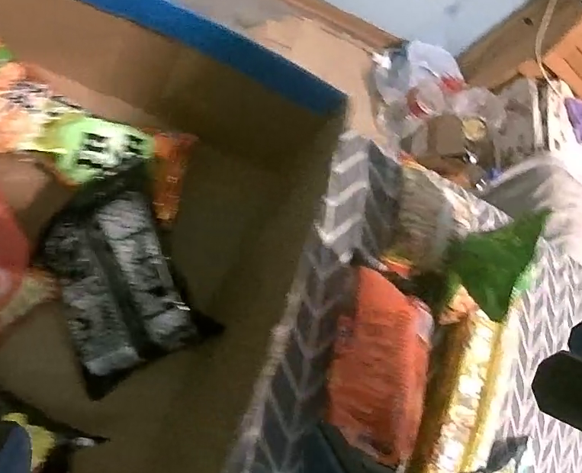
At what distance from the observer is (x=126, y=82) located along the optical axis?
282 mm

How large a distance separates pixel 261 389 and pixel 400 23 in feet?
4.960

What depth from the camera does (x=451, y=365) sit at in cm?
35.7

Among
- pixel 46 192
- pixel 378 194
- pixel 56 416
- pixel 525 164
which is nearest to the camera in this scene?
pixel 56 416

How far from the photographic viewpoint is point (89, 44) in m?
0.252

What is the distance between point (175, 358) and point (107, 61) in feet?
0.629

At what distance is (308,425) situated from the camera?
0.306m

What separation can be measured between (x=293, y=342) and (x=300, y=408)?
0.151 ft

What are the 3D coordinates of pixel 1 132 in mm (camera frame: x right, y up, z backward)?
(-147, 60, -207)

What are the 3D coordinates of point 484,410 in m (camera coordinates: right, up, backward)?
(0.170, -0.134, -0.351)

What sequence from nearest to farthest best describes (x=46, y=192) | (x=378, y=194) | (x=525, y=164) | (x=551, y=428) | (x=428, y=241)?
1. (x=46, y=192)
2. (x=428, y=241)
3. (x=378, y=194)
4. (x=551, y=428)
5. (x=525, y=164)

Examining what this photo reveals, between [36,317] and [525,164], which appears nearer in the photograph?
[36,317]

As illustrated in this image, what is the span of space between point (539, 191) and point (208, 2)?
3.392 ft

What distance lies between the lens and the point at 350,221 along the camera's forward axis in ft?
1.199

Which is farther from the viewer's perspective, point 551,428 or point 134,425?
point 551,428

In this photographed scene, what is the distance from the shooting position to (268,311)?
0.207 metres

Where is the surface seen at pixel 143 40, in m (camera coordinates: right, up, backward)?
(-0.077, 0.114, -0.242)

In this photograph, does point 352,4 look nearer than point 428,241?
No

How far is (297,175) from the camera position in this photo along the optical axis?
27.2cm

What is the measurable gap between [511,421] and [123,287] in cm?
39.2

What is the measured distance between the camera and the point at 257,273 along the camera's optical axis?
0.249 m

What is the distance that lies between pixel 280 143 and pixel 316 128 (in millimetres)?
31

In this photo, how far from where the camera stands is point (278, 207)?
27.4 centimetres
